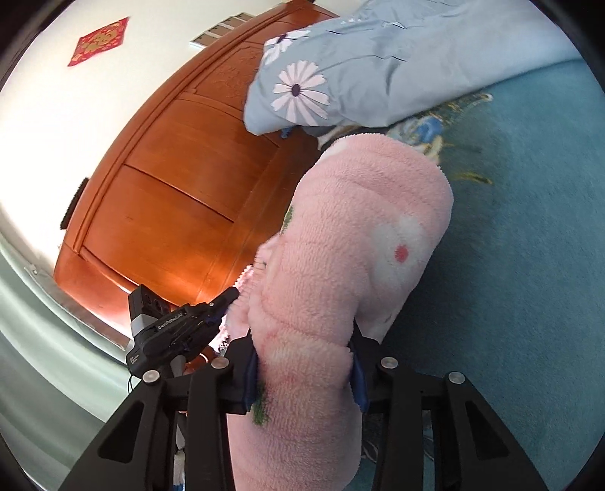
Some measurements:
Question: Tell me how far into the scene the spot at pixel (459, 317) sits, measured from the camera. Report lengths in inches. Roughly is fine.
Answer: 5 in.

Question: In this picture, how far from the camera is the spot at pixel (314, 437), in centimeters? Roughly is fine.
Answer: 7 cm.

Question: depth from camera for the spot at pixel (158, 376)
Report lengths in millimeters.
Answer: 64 mm.

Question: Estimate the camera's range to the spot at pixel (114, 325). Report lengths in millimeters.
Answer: 480 mm.

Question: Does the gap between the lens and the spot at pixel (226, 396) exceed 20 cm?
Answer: No.

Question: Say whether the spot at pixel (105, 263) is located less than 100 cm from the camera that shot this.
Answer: Yes.

